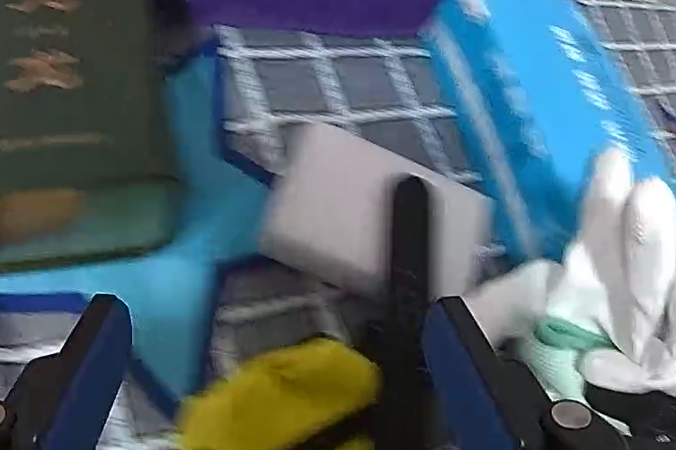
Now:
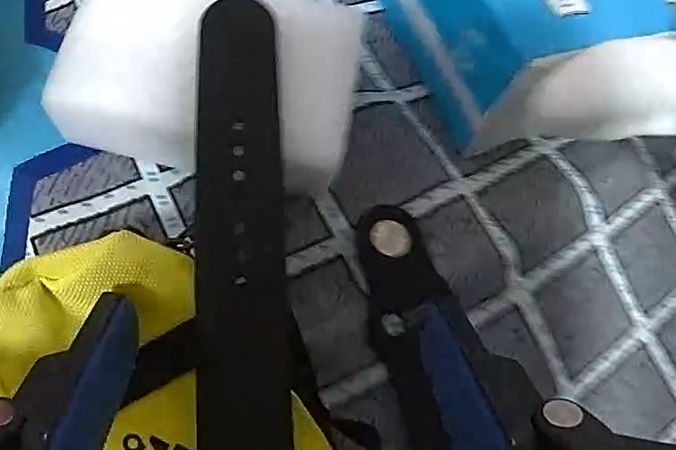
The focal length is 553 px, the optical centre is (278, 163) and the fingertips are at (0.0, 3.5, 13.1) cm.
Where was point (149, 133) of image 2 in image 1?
[339, 269]
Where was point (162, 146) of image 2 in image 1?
[344, 278]
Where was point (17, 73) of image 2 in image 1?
[206, 181]
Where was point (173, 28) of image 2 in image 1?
[366, 193]
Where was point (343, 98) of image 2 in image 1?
[473, 264]
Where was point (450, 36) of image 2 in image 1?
[535, 220]
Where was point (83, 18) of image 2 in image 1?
[301, 170]
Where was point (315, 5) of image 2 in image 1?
[458, 188]
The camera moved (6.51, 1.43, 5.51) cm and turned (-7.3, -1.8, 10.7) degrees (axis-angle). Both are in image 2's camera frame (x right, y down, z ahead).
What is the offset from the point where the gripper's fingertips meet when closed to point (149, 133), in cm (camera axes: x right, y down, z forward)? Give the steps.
Same point in image 1: (339, 269)
Lens distortion: small
With the camera's turn undone = (339, 269) rotated by (7.3, 1.8, -10.7) degrees = (367, 183)
Shift in x = 367 − 149 = 218 px
Pixels from centre = 367 − 278 = 89 px
Depth = (focal length × move right − pixels from centre × move ahead) / shift = (553 × 6.51 − 89 × 5.51) / 218 = (3600.03 − 490.39) / 218 = 3109.64 / 218 = 14.3 cm
Right of the camera = (x − centre x) × depth / focal length = (149 − 278) × 14.3 / 553 = -3.3 cm
Down from the camera = (y − centre y) × depth / focal length = (133 − 163) × 14.3 / 553 = -0.8 cm
Offset = (right, down, depth) − fingertips = (-3.3, -0.8, 14.3) − (0.0, 3.5, 13.1) = (-3.3, -4.3, 1.2) cm
Between the fingers? no
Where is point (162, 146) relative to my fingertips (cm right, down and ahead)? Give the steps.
Same point in image 1: (344, 278)
Lens distortion: small
With the camera's turn undone = (344, 278) rotated by (7.3, 1.8, -10.7) degrees = (374, 191)
Shift in x = 374 − 162 = 212 px
Pixels from centre = 374 − 278 = 96 px
Depth = (focal length × move right − pixels from centre × move ahead) / shift = (553 × 6.51 − 96 × 5.51) / 212 = (3600.03 − 528.96) / 212 = 3071.07 / 212 = 14.5 cm
Right of the camera = (x − centre x) × depth / focal length = (162 − 278) × 14.5 / 553 = -3.0 cm
Down from the camera = (y − centre y) × depth / focal length = (146 − 163) × 14.5 / 553 = -0.4 cm
Offset = (right, down, depth) − fingertips = (-3.0, -0.4, 14.5) − (0.0, 3.5, 13.1) = (-3.0, -3.9, 1.4) cm
Between the fingers? no
